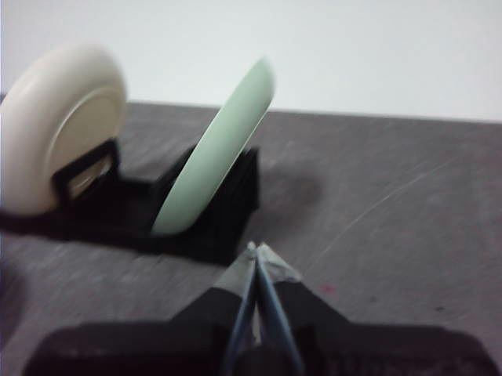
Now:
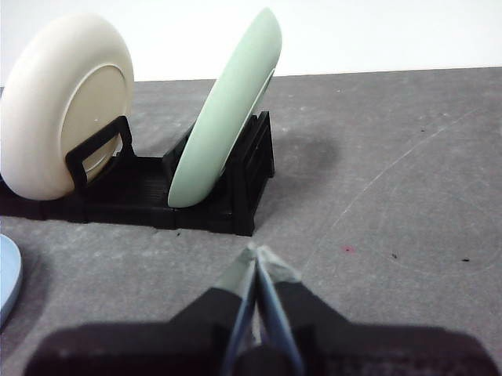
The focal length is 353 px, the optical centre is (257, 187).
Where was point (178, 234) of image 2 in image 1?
[160, 261]
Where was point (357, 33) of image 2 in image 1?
[346, 77]
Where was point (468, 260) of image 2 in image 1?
[442, 309]
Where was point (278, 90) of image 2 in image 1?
[267, 124]
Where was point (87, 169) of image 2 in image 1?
[71, 189]
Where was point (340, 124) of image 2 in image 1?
[326, 162]
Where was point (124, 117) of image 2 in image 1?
[114, 141]
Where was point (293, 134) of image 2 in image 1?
[279, 168]
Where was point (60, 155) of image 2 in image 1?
[48, 174]
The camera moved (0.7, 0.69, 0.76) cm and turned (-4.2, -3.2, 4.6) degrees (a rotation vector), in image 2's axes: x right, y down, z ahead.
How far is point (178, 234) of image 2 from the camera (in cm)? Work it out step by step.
In image 1: (160, 261)
Lens distortion: small
Without the rotation = (160, 261) rotated by (4.2, 3.2, -4.6) degrees = (187, 240)
Disparity in x = 187 - 178 = 9 px, too small to triangulate
Depth by eye ≈ 34.4 cm
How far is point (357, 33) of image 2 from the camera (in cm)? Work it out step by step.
In image 1: (346, 77)
Lens distortion: small
Without the rotation = (346, 77) rotated by (4.2, 3.2, -4.6) degrees = (359, 38)
Disparity in y = 38 - 33 = 5 px, too small to triangulate
Depth by eye ≈ 69.5 cm
